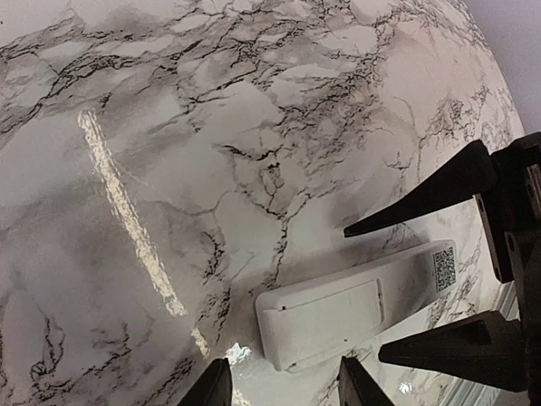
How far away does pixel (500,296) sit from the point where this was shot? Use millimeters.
It's 268 millimeters away.
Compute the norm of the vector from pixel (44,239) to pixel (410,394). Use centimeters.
~23.7 centimeters
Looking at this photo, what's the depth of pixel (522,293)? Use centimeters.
I'd say 8.9 centimeters.
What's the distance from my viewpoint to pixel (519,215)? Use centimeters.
Pixel (519,215) sits about 10.3 centimeters away.
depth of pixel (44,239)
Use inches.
The depth is 3.8 inches.
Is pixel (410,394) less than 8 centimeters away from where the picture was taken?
no
